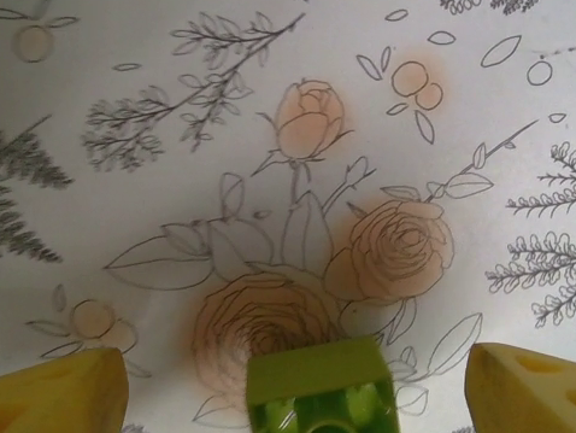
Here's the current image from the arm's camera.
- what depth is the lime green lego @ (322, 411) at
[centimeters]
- I'd estimate 10.3 centimeters.
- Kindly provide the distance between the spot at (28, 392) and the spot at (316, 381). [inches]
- Looks like 2.2 inches.
